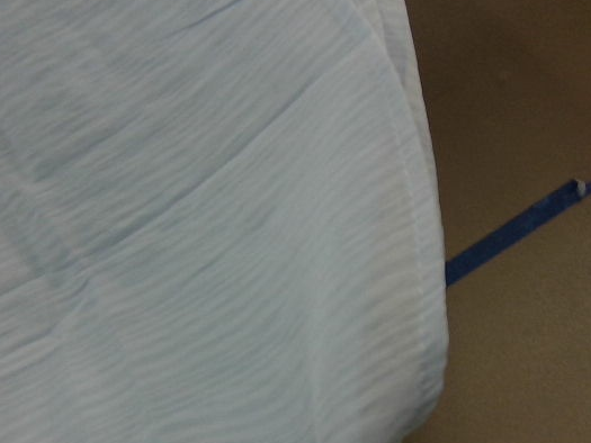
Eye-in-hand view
How far is the spot at pixel 572,346 from me, looking through this camera, in cm? Just the number.
23.5
How far is the spot at pixel 93,116 from me, looking through this camera, in cm? Just the number.
23.2
How far is the spot at pixel 501,330 from me, looking through this camera, in cm? Just the number.
23.6
How far is the spot at pixel 96,232 from me, looking through this camera, in cm? Just the number.
23.5
How far is the spot at pixel 486,120 from me, looking through this camera, in cm? Just the number.
22.9
How far is the spot at pixel 202,396 from me, looking through this camera, in cm? Just the number.
22.5
From where this photo was taken, how far away is the spot at pixel 469,330, in cm? Just the number.
23.6
